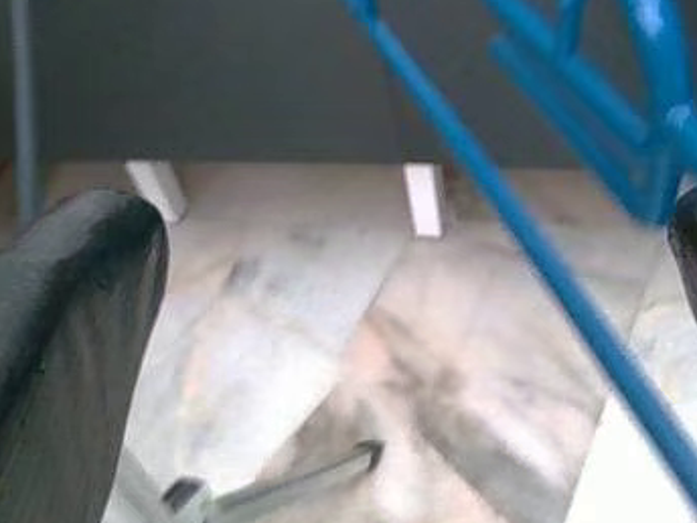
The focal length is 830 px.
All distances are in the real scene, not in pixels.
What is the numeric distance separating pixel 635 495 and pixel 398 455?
0.808 ft

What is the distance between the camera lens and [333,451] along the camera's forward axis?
931mm

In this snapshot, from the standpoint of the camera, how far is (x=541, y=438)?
894 millimetres

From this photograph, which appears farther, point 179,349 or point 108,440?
point 179,349

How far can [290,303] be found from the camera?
1.08m

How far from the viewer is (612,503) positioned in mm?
833

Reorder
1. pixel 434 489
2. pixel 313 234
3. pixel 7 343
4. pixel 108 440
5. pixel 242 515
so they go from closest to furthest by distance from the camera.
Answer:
pixel 7 343 < pixel 108 440 < pixel 242 515 < pixel 434 489 < pixel 313 234

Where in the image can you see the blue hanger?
(572, 80)

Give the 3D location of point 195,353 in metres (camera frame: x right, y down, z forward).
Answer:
(-0.191, 0.114, 1.055)

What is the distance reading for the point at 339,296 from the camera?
42.21 inches

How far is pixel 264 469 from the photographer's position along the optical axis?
3.058 ft

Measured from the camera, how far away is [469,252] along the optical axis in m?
1.08

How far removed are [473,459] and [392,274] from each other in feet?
0.91

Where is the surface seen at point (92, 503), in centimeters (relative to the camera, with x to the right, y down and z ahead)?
(-2.5, 2.4, 8.4)

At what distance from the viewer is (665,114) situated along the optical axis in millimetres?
145

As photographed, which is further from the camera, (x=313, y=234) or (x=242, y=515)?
(x=313, y=234)

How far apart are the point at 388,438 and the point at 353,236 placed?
310mm

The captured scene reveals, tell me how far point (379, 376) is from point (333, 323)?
0.10 meters
